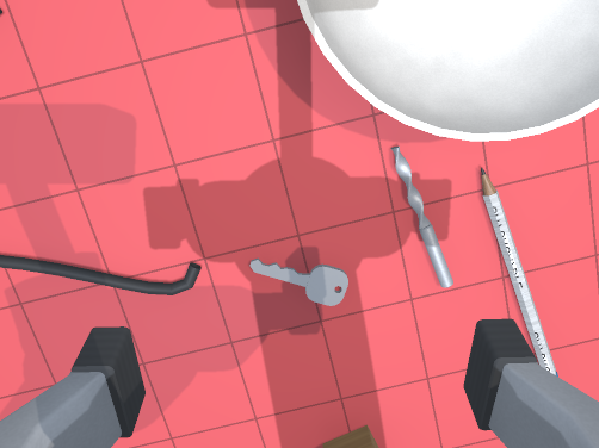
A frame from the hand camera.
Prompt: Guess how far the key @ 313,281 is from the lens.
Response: 10.2 inches

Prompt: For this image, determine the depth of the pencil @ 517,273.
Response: 10.1 inches

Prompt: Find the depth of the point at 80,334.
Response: 10.5 inches

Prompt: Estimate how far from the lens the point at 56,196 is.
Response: 9.7 inches

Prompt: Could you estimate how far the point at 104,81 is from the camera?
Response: 9.2 inches

